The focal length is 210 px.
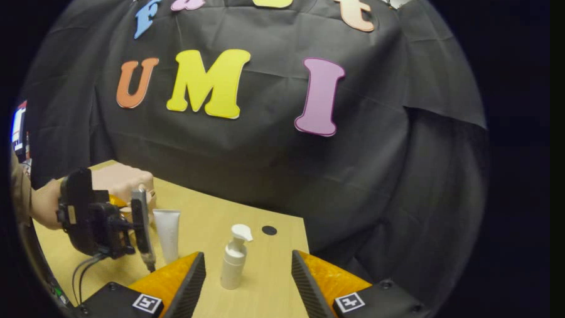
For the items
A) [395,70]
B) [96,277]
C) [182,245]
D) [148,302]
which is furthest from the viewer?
[395,70]

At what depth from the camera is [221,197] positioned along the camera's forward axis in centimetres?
83.7

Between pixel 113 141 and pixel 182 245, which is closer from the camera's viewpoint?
pixel 182 245

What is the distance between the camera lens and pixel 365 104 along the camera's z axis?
2.444ft

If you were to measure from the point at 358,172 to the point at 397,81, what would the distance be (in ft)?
1.587

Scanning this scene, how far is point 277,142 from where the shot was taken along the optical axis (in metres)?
0.776

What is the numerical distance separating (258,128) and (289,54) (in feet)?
1.169

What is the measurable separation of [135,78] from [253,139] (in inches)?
27.37

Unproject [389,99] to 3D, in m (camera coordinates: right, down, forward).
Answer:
(0.451, -0.284, 0.741)

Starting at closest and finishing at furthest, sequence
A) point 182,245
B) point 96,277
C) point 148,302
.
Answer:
point 148,302 → point 96,277 → point 182,245

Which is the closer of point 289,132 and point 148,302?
point 148,302

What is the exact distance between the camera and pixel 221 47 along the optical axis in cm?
71.2

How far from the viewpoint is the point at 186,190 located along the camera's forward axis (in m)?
0.819

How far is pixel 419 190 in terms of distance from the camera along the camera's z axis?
67.2 centimetres

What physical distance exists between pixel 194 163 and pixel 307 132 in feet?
1.577

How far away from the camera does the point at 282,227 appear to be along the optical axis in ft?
2.356

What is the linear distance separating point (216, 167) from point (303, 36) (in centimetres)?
71.2

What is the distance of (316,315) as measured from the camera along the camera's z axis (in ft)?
0.251

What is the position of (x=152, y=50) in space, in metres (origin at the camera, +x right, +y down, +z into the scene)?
(-0.579, -0.627, 0.720)

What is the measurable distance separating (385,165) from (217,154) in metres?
0.684

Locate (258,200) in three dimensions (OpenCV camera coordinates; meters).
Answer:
(-0.096, 0.190, 0.828)

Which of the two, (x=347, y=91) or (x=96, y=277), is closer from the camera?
(x=96, y=277)

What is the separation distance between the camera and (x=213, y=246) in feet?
1.703
